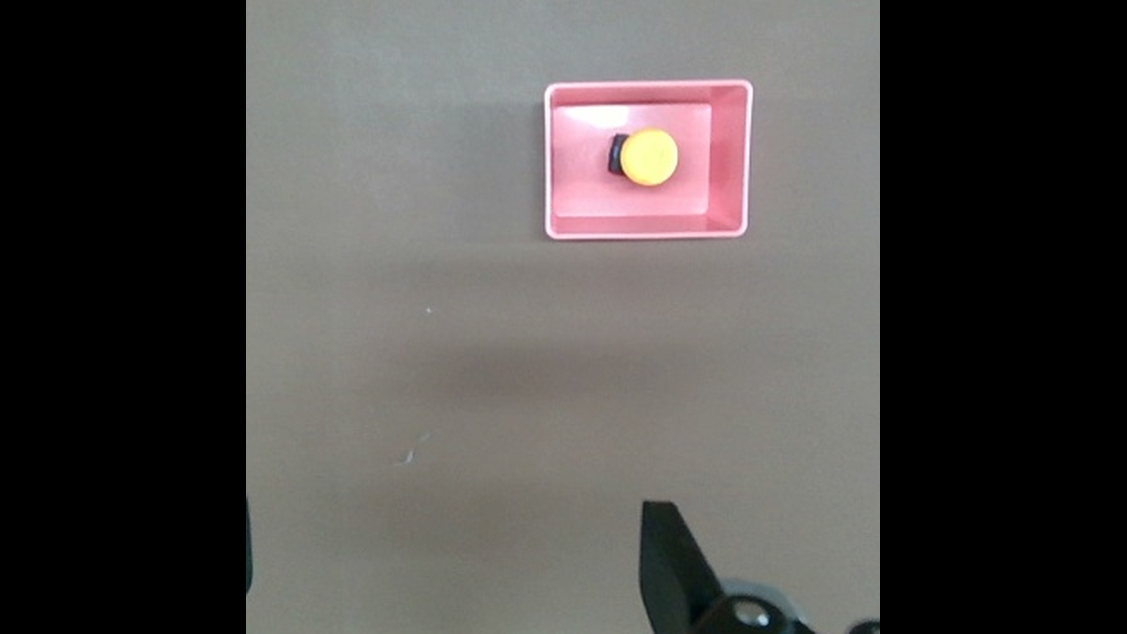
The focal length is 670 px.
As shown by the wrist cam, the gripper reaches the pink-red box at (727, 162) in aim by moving up.
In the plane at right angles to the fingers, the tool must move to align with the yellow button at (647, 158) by 11.7 cm to the right and 10.5 cm up.
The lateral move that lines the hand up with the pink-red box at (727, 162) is 18.9 cm to the right.
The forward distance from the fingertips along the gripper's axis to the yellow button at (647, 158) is 30.4 cm.
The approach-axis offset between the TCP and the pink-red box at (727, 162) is 35.0 cm.
